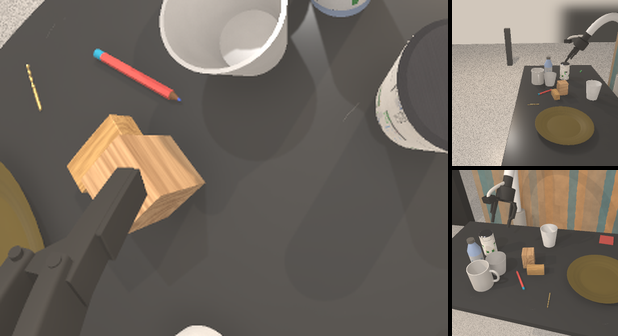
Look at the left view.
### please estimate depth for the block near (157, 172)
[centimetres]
24.6 cm

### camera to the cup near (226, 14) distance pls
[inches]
10.7 in

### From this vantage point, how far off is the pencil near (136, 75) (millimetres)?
309 mm

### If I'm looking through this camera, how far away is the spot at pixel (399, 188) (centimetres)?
24.5 cm

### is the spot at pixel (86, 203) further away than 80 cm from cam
no

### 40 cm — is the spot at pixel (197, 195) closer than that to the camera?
yes

